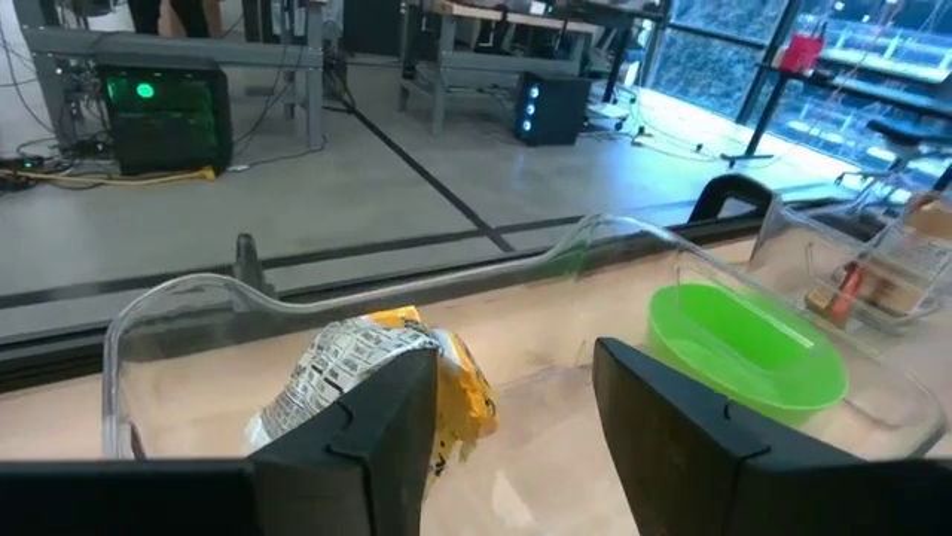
Input: How far ahead along the tool axis is the glossy green bowl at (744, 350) from the TCP? Measure in cm. Round it. Write numbers in words.
Output: twenty-two centimetres
Input: In the left-right direction, how far is the glossy green bowl from the fingers? Measure in cm. Round it. Write numbers in words.
Output: nineteen centimetres right
